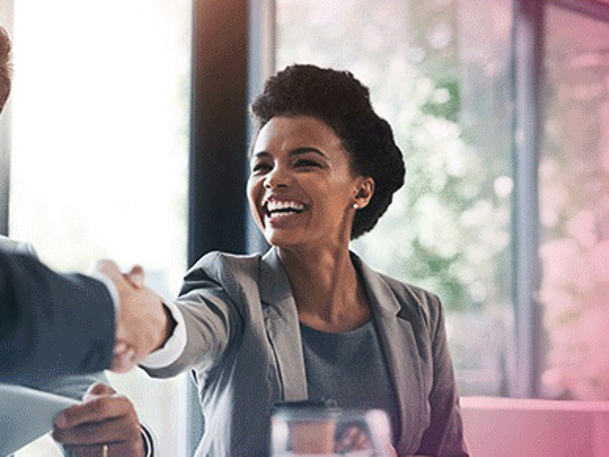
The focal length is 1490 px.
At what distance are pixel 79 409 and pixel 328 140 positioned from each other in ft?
2.27

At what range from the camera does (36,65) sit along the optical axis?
9.36ft

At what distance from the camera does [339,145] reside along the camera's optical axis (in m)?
2.72

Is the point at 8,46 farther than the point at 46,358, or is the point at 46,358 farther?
the point at 8,46

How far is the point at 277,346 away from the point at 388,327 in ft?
0.67

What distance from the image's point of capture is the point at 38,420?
245 centimetres

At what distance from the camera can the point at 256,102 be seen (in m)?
2.77

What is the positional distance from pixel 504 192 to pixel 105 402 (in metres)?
0.87

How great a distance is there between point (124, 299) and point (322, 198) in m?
0.80

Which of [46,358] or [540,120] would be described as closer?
[46,358]

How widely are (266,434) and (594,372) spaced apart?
25.3 inches

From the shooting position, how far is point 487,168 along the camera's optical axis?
9.15 ft

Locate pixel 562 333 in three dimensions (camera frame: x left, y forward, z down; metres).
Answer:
(-0.48, 2.74, 0.20)

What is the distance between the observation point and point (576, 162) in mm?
2752

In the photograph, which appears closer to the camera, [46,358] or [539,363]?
[46,358]

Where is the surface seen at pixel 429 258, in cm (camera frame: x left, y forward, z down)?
(-23, 276, 6)

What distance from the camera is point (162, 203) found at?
117 inches

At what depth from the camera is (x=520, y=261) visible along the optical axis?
2.77 metres

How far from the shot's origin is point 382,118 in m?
2.76

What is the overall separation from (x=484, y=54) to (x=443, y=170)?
0.25 meters

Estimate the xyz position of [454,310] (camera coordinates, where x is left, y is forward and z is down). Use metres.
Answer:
(-0.28, 2.74, 0.15)
